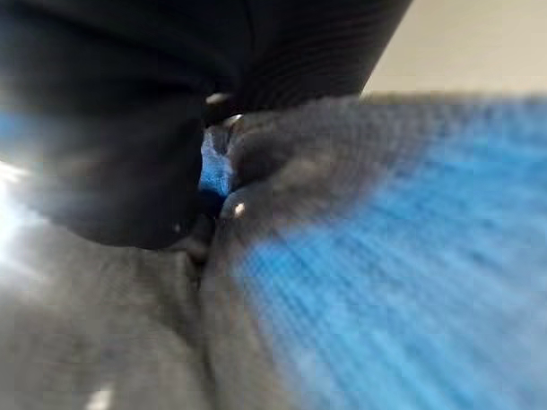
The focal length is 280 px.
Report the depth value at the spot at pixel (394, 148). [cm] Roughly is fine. 8
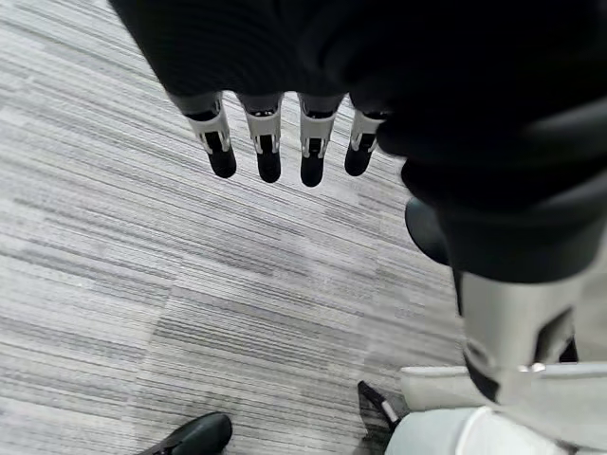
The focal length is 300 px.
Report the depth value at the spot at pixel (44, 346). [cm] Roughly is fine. 48
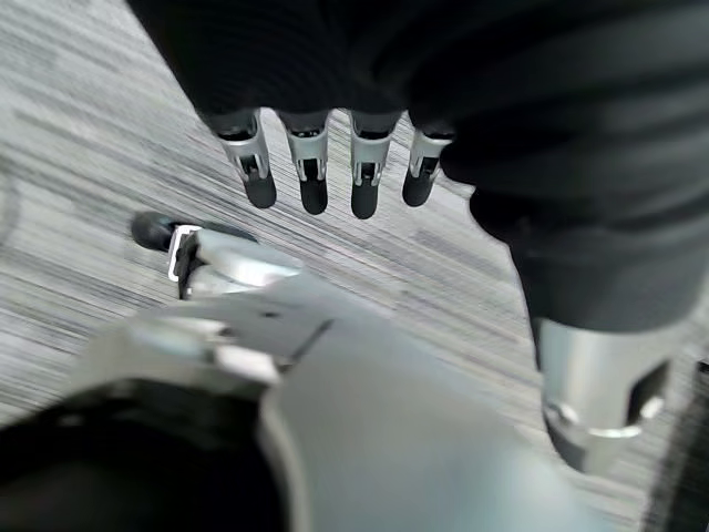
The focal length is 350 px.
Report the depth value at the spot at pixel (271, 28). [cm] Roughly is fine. 6
